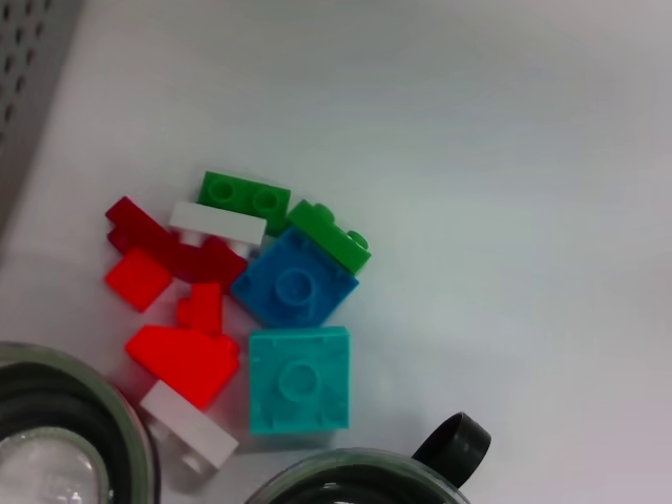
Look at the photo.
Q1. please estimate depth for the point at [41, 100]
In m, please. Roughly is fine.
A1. 0.22

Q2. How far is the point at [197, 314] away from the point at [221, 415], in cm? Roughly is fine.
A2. 3

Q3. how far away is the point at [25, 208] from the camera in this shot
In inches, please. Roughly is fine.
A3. 9

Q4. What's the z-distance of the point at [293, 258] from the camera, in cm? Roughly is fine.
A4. 22

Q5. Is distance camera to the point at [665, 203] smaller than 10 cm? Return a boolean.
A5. false

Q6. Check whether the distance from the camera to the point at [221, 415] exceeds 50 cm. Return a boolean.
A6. false

